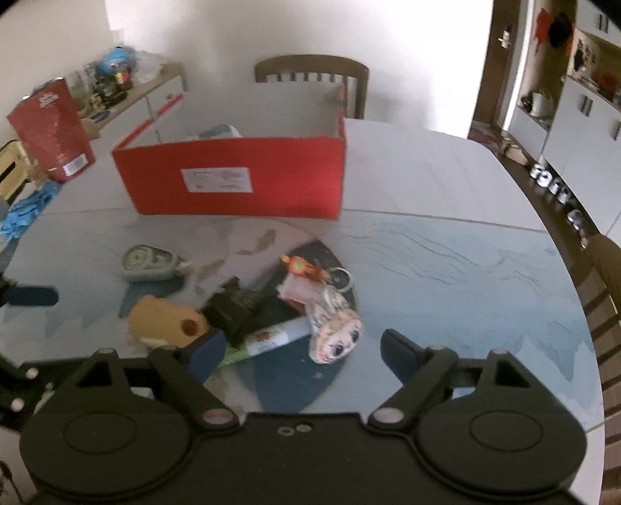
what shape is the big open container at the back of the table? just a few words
rectangular, like a box

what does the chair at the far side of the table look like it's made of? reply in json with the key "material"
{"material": "wood"}

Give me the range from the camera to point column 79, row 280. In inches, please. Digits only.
11.5

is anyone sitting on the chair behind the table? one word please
no

